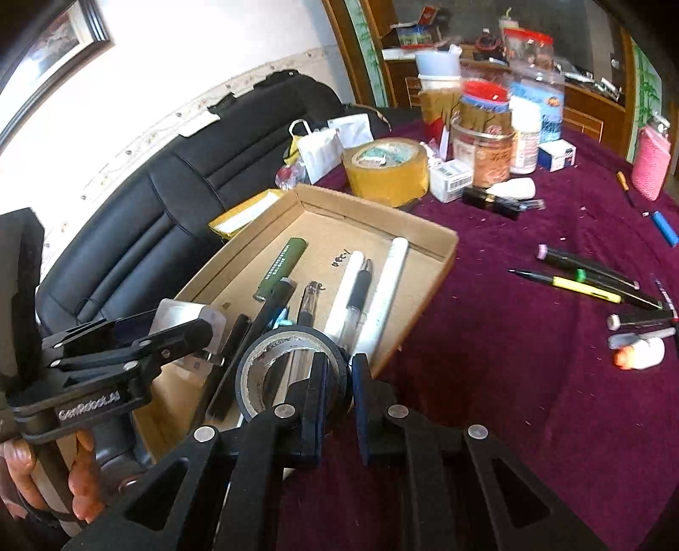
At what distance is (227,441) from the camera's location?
65 mm

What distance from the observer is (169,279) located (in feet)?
2.942

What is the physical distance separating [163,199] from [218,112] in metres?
0.483

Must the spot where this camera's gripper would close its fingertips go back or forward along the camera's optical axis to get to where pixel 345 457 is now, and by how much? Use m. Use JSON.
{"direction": "forward", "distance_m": 0.030}

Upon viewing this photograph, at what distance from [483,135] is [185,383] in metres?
0.418

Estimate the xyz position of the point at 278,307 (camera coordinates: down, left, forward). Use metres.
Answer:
(0.014, 0.051, 0.227)

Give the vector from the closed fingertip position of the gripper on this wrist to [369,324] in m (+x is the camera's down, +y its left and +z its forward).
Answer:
(-0.012, -0.024, 0.064)

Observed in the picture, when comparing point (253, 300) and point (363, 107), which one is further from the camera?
point (363, 107)

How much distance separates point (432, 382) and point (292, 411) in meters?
0.136

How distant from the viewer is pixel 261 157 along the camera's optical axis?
1003 mm

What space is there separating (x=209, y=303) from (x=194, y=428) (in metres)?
0.142

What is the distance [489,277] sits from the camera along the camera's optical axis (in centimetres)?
21.3

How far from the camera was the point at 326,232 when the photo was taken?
287mm

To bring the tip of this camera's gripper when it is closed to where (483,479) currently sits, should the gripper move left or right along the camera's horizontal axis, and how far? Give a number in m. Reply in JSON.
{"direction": "right", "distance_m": 0.035}

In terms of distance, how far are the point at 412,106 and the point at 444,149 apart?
3.762 ft

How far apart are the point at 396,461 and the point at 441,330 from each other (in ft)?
0.511

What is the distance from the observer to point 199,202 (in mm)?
902

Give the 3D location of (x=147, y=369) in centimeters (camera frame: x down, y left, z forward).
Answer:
(3.7, 8.9, 9.5)

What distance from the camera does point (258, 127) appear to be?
0.964 metres

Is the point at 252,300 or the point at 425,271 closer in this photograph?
the point at 425,271

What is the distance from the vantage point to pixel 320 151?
767 mm

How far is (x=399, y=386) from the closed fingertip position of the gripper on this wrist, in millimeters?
79

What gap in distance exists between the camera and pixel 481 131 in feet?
0.721

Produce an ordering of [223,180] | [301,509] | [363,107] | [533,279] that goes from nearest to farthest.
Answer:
[301,509], [533,279], [223,180], [363,107]

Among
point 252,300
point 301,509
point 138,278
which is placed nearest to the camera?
point 301,509

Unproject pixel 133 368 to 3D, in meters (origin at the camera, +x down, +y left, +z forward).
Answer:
(0.034, 0.088, 0.085)
